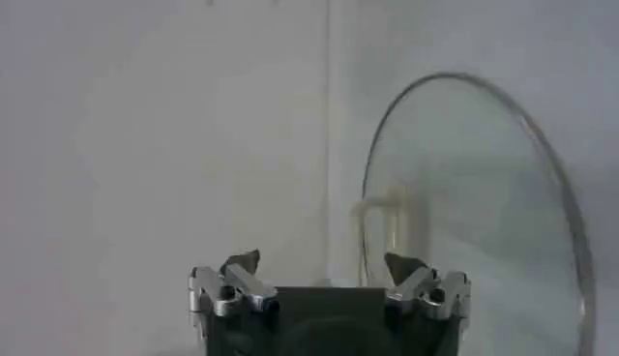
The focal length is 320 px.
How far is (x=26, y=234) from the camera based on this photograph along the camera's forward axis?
571mm

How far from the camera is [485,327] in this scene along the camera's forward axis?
9.14 inches

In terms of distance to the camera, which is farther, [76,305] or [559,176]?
[76,305]

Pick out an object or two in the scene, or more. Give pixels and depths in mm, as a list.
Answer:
- cover (483, 204): 226 mm

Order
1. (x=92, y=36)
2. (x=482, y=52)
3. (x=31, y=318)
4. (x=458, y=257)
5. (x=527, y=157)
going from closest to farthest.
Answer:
(x=527, y=157)
(x=482, y=52)
(x=458, y=257)
(x=92, y=36)
(x=31, y=318)

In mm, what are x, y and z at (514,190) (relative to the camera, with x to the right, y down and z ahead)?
(131, 7, 200)

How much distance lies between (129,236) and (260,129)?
1.053 feet

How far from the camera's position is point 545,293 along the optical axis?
185mm

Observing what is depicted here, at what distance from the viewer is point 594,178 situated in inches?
6.13

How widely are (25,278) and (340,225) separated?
58.5 cm

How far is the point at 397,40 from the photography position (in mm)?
332

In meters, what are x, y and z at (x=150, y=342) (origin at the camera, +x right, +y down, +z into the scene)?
(-0.315, 0.331, 0.636)

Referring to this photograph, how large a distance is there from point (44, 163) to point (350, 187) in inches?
21.11

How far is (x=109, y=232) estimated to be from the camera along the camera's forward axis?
593mm

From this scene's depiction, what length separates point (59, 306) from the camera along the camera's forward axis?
599mm

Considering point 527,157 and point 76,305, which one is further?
point 76,305

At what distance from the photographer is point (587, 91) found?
0.156 meters

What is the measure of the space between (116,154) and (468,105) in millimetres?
575
